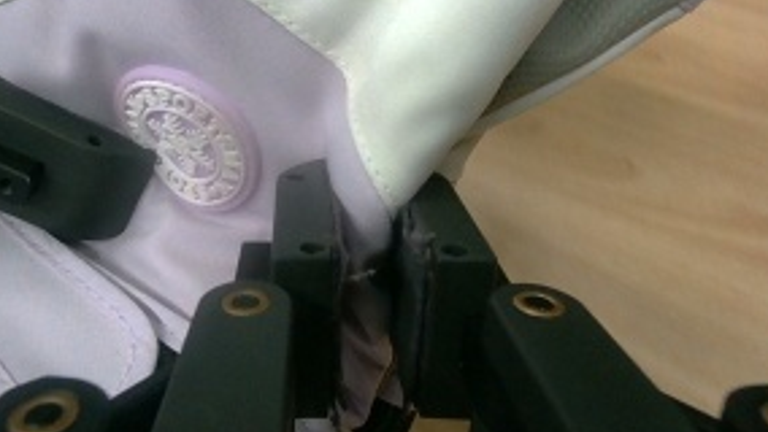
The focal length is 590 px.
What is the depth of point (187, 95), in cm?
9.8
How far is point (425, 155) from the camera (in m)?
0.092
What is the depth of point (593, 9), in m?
0.095
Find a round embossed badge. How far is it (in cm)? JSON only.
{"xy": [179, 120], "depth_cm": 10.0}
